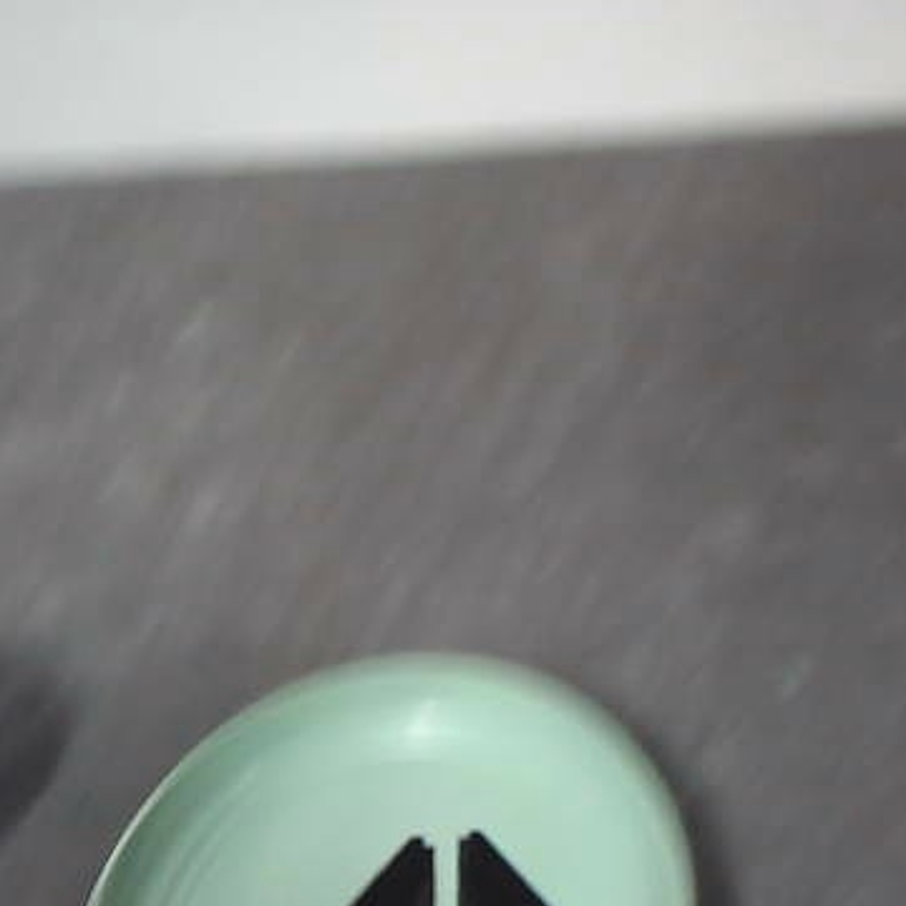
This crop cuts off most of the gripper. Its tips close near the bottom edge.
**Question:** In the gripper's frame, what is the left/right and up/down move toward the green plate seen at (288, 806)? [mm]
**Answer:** 56 left; 148 down

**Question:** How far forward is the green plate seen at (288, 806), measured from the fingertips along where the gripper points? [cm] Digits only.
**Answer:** 25.5

